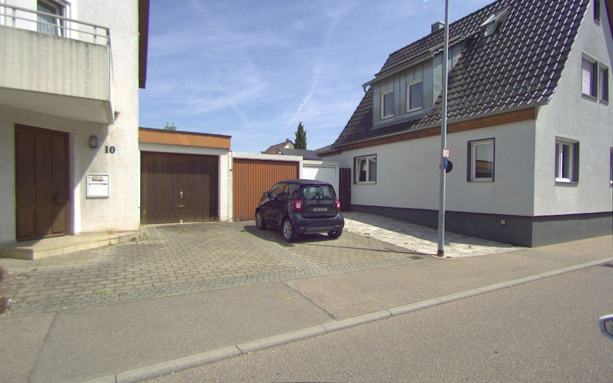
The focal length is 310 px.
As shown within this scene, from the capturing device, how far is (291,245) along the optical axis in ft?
24.5

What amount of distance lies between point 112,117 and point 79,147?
932 millimetres

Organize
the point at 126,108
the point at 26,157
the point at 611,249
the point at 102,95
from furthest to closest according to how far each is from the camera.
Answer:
the point at 611,249
the point at 126,108
the point at 26,157
the point at 102,95

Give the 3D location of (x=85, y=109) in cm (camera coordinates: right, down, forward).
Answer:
(-436, -158, 614)

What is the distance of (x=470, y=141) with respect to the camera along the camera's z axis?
35.0 ft

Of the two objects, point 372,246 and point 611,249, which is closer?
point 372,246

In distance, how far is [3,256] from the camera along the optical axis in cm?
540

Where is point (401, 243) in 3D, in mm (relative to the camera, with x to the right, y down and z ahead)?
(2437, 1243, 8243)

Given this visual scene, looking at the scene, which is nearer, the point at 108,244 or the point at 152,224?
the point at 108,244

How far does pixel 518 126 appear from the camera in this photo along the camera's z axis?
9.25 m

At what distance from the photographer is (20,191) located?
19.6 ft

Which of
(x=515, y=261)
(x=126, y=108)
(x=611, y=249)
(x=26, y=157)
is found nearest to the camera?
(x=26, y=157)

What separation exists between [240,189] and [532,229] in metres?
9.32

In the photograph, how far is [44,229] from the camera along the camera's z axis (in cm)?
643

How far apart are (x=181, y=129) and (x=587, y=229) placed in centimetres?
1461

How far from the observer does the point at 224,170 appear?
10974 mm

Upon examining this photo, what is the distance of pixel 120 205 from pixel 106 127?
1.73 meters

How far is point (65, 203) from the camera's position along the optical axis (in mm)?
6771

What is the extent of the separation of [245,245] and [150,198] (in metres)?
4.72

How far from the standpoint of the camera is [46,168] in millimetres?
6426

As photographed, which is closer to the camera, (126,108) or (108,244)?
(108,244)

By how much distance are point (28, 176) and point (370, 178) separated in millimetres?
13892

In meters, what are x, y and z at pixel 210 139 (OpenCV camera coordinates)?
(-3.31, -1.74, 10.56)
